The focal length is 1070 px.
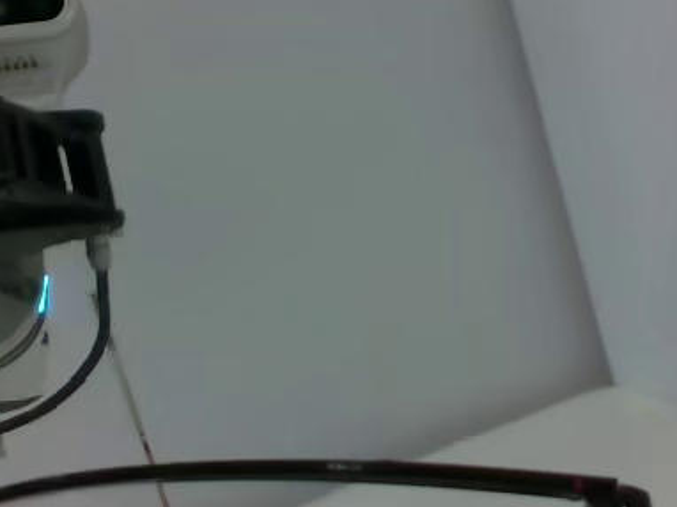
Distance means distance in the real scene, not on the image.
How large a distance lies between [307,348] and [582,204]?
0.775 feet

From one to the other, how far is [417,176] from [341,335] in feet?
0.452

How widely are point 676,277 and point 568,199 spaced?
129 millimetres

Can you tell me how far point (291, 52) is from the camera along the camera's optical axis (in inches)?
31.77

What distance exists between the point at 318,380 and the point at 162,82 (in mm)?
254

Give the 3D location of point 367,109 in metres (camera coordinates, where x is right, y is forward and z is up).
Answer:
(0.022, 0.826, 0.110)

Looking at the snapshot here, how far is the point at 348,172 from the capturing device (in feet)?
2.707

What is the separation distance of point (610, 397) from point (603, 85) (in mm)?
245

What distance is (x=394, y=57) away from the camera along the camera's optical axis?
32.67 inches

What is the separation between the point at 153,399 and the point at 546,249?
13.20 inches

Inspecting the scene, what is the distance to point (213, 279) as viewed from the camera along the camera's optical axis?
801mm

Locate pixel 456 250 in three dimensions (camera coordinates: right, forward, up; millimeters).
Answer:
(93, 853, 2)

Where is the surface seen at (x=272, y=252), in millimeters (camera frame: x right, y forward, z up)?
(-50, 813, 1)

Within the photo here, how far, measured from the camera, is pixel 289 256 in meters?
0.817

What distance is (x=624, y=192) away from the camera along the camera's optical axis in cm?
77.0

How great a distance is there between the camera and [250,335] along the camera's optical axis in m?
0.812

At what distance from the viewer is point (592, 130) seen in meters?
0.786

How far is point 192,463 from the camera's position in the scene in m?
0.805
